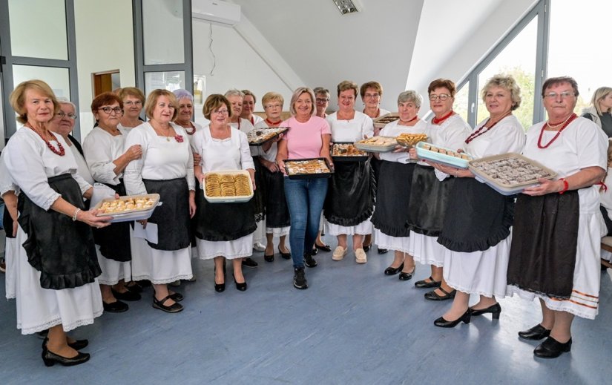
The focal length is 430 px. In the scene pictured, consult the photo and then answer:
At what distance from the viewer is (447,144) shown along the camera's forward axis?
288cm

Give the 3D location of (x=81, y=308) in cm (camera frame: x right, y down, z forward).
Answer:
(-121, 62, 230)

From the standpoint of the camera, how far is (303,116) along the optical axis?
11.4ft

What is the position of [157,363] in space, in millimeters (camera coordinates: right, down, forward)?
(-808, 929, 2328)

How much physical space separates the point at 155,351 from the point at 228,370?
490 mm

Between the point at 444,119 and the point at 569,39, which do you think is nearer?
the point at 444,119

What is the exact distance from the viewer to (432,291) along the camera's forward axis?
3297mm

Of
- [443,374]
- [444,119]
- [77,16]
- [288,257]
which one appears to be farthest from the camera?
[77,16]

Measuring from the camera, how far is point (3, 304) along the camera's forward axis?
308 centimetres

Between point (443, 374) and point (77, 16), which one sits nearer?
point (443, 374)

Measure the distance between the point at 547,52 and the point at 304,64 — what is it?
12.3 ft

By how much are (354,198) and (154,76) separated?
286cm

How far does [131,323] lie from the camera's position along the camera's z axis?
282cm

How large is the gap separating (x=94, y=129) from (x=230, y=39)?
4.87 meters

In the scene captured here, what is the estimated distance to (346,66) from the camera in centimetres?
696

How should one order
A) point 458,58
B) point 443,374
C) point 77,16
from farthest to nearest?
point 77,16 > point 458,58 > point 443,374

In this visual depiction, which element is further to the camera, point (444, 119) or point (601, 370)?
point (444, 119)

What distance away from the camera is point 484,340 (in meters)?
2.59

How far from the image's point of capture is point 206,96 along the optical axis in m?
6.89

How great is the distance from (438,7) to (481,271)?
3.86 meters

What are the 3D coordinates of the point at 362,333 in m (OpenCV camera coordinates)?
(0.35, 0.88, 2.66)

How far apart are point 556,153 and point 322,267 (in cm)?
220

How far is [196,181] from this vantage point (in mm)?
3229
